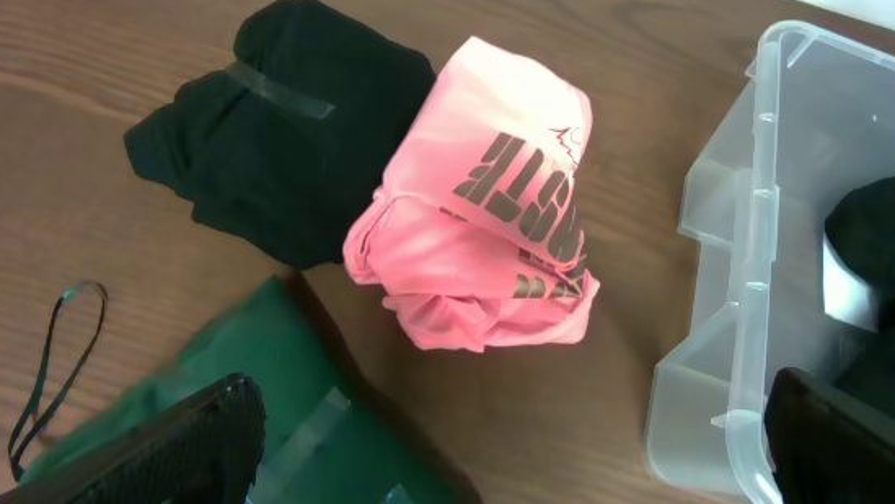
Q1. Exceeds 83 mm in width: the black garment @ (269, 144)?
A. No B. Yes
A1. B.

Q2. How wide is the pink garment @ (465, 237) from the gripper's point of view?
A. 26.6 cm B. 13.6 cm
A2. B.

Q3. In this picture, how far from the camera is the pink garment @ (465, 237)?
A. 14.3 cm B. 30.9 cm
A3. B.

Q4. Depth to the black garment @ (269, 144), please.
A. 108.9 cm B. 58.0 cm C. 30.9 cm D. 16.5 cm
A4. C.

